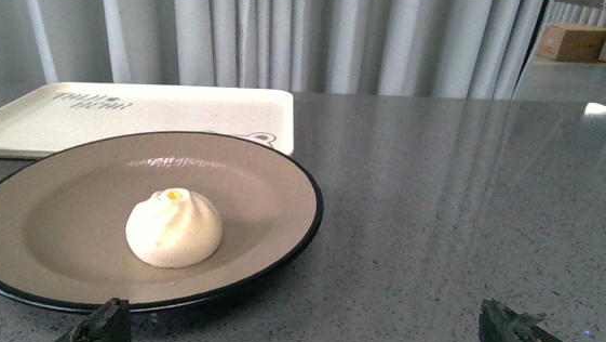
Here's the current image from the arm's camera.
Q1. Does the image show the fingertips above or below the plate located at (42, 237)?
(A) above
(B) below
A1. (B) below

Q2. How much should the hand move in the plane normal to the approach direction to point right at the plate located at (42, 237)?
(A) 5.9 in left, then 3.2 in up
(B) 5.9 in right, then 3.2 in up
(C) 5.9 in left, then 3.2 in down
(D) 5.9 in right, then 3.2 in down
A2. (C) 5.9 in left, then 3.2 in down

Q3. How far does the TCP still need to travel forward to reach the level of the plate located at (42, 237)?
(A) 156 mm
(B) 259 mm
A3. (A) 156 mm

